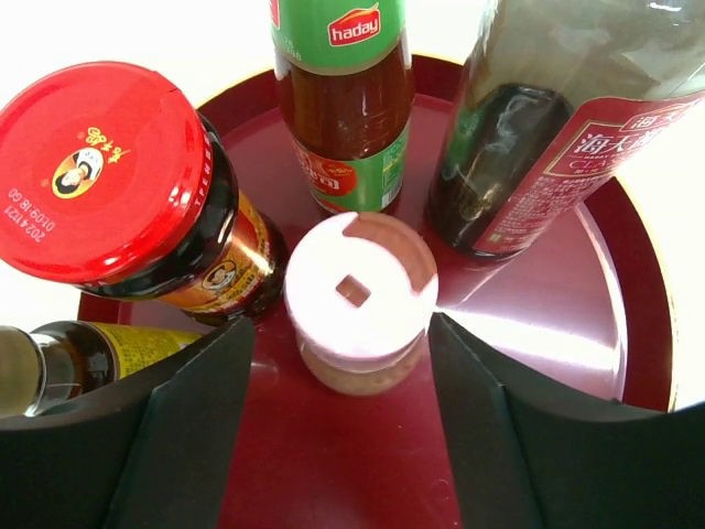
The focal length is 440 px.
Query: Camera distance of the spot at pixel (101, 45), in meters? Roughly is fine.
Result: 0.29
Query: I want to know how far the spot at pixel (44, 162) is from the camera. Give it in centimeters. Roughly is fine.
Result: 12
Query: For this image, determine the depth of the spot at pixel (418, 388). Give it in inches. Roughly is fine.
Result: 9
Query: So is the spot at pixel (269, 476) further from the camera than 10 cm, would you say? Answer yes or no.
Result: Yes
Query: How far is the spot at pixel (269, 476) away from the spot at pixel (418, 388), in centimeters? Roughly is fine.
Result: 9
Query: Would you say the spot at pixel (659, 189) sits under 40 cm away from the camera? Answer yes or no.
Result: Yes
